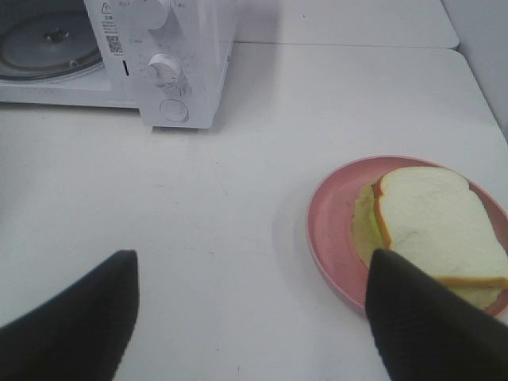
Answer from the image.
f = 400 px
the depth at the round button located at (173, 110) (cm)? 50.7
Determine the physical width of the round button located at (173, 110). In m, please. 0.035
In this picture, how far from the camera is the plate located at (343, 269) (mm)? 401
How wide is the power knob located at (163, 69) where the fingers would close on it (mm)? 38
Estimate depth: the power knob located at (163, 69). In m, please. 0.442
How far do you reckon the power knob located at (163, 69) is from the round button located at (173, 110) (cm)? 7.4
